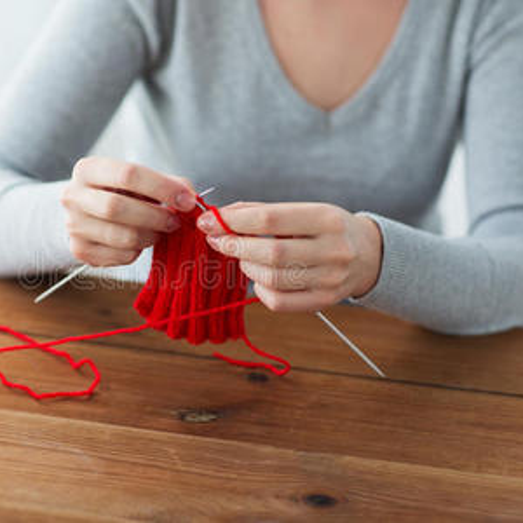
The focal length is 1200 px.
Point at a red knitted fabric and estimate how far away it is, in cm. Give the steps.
Location: (192, 286)
Edge pixels: (180, 215), (213, 342)
Size in the image = √((213 - 180)² + (342 - 215)²) = 131 px
Real size ≈ 10.1 cm
Distance = focal length × real size / size in the image = 1200 × 10.1 / 131 = 92.5 cm
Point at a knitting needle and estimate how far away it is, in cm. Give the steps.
Location: (326, 321)
Edge pixels: (199, 194), (384, 377)
Size in the image = √((384 - 199)² + (377 - 194)²) = 260 px
Real size ≈ 20.8 cm
Distance = focal length × real size / size in the image = 1200 × 20.8 / 260 = 96.0 cm
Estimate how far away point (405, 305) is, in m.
0.970
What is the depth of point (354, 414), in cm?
89.5
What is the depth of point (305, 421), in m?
0.883
